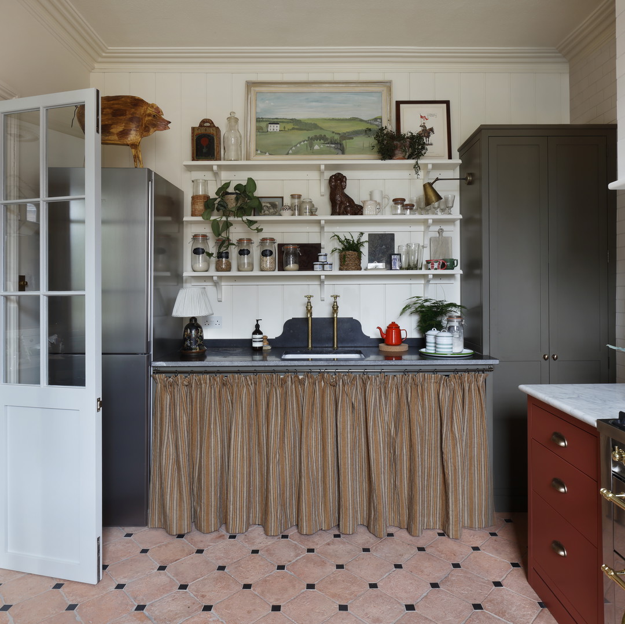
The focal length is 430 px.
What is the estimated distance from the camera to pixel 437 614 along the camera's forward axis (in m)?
1.86

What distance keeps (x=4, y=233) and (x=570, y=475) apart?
111 inches

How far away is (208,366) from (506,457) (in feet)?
6.43

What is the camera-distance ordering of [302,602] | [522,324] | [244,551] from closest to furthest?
[302,602] → [244,551] → [522,324]

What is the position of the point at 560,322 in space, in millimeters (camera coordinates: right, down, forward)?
(1582, 70, 2750)

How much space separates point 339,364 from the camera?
2.49 m

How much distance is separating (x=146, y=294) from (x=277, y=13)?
195 cm

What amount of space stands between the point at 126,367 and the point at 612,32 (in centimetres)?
364

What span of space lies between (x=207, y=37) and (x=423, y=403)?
284 centimetres

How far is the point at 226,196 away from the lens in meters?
3.03

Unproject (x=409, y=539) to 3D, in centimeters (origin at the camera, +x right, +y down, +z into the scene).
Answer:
(55, 129, 244)

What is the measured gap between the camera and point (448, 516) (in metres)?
2.47

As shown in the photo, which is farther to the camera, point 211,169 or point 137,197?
point 211,169

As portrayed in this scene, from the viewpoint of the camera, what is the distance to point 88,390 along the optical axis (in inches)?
80.0

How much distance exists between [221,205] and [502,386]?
2.18 m

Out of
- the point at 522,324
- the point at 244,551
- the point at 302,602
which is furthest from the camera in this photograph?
the point at 522,324

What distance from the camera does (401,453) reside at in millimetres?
2482

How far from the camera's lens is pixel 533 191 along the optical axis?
9.00ft

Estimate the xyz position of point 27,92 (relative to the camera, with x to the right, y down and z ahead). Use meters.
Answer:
(-1.67, -1.29, 2.52)

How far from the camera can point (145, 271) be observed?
99.1 inches

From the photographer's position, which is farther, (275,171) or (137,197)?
(275,171)

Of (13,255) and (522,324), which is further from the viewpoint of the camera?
(522,324)

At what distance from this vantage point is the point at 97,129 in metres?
2.06
